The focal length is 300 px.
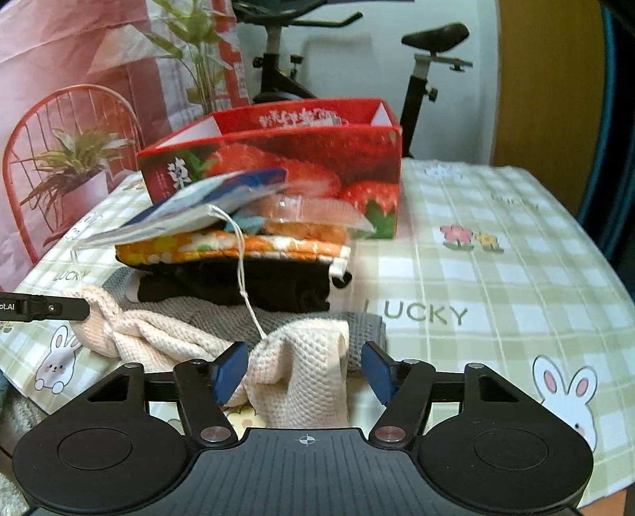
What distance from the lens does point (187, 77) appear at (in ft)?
2.375

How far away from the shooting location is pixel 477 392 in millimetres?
67

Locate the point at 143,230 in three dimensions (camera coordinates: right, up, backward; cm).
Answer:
(-11.7, 3.5, -19.2)

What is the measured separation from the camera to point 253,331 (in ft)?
0.664

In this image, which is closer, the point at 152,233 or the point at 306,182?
the point at 152,233

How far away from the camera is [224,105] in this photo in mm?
906

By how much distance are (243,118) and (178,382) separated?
0.500 m

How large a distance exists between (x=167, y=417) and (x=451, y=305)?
25.2 cm

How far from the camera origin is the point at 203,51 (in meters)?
0.725

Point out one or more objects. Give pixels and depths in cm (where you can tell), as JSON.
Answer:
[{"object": "folded black cloth", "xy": [258, 286], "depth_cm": 22.0}, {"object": "grey towel", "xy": [369, 322]}, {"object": "red strawberry box", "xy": [302, 159], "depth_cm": 27.8}, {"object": "crumpled pink waffle towel", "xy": [159, 337], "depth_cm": 17.2}]

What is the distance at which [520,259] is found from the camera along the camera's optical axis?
0.886ft

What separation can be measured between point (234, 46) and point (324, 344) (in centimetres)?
115.8

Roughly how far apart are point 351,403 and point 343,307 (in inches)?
3.68

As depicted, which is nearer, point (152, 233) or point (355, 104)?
point (152, 233)

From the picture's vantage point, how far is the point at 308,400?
0.412 ft

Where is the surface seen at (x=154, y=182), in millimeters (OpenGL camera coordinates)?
(-187, 119, -325)

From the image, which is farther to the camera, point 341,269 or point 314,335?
point 341,269

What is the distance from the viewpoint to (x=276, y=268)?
217mm
